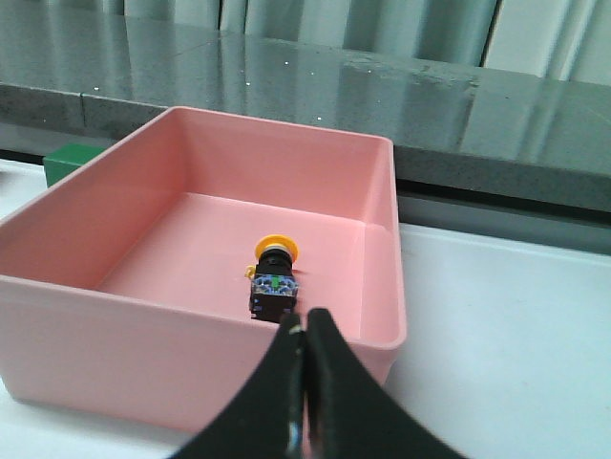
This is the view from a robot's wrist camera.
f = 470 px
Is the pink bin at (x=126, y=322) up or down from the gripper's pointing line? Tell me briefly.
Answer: You'd move down.
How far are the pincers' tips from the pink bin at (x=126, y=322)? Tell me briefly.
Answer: 0.151 m in a straight line.
